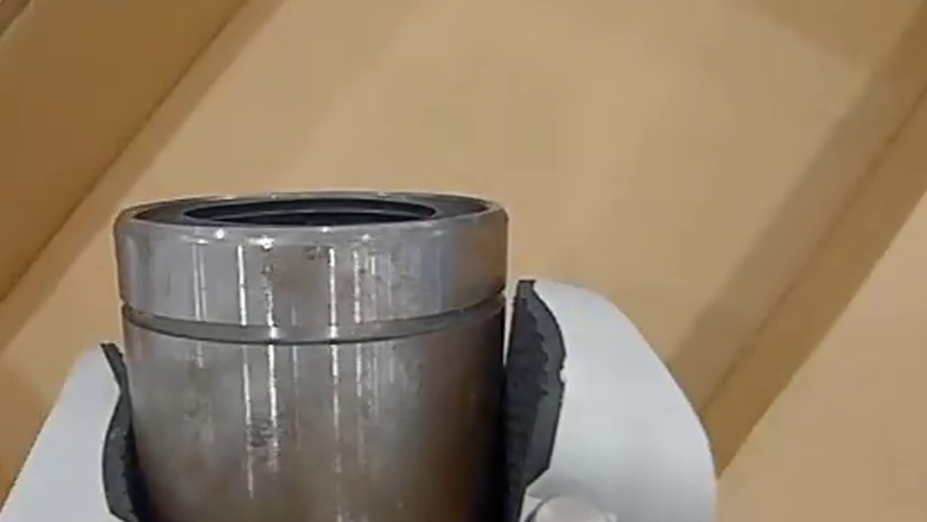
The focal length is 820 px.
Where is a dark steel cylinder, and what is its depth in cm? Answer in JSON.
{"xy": [313, 477], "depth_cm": 9.4}
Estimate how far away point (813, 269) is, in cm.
22.3
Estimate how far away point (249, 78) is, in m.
0.276
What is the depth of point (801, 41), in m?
0.244
